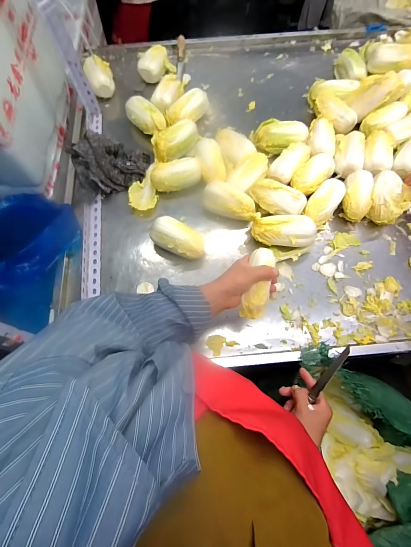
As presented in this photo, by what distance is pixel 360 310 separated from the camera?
0.610 meters

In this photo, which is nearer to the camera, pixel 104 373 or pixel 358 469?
pixel 104 373

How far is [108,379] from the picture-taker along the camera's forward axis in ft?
0.651

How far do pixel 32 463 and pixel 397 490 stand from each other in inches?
33.68

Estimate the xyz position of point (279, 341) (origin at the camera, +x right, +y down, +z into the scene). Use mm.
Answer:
(157, 146, 584)

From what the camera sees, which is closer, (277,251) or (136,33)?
(277,251)

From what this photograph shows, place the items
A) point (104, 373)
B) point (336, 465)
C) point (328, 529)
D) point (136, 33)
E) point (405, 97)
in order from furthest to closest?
point (136, 33) > point (405, 97) > point (336, 465) > point (328, 529) > point (104, 373)

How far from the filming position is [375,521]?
64.6cm

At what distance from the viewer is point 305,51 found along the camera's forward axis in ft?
3.069

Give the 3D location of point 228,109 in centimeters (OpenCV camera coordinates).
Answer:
(7.3, -50.8, 85.2)

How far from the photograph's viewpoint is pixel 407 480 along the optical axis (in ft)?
2.173

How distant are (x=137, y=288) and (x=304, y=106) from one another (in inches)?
29.35

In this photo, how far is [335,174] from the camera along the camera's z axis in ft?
2.387

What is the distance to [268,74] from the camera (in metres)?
0.898

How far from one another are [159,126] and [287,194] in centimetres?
40.6

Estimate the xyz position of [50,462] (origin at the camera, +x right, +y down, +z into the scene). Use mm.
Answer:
(-73, 89, 129)

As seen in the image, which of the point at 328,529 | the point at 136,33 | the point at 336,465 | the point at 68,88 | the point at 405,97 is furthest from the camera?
the point at 136,33

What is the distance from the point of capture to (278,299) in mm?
619

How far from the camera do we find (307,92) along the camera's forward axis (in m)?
0.851

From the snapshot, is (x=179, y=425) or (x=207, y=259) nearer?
(x=179, y=425)

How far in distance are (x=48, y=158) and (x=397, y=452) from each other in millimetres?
1197

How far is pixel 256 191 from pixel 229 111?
35.0cm

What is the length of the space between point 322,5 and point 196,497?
2.618 meters
